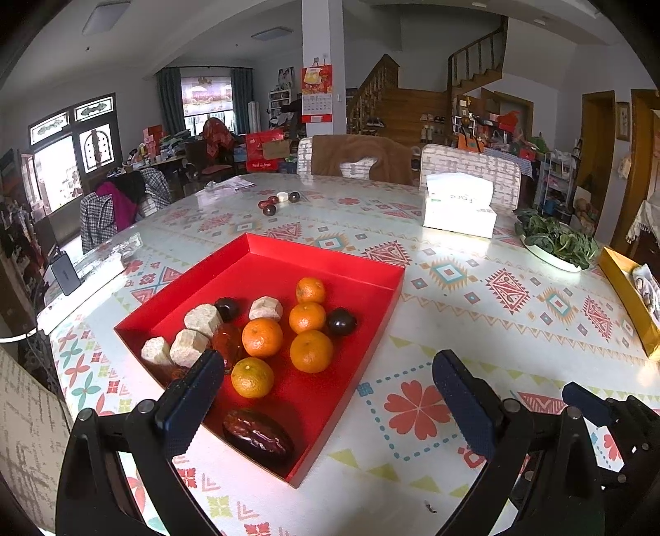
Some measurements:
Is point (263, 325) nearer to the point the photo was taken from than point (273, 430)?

no

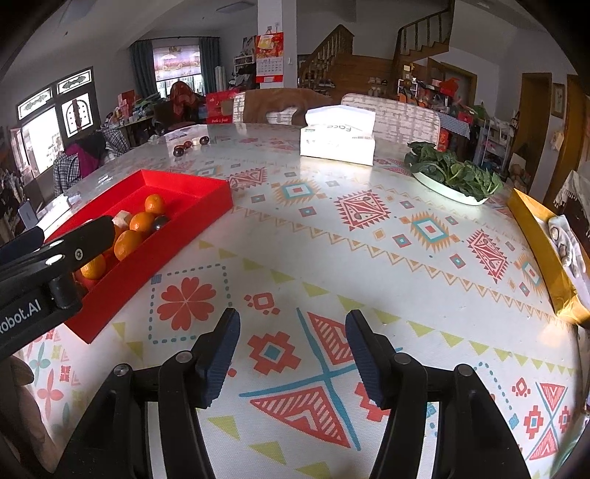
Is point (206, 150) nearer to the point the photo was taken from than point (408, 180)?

no

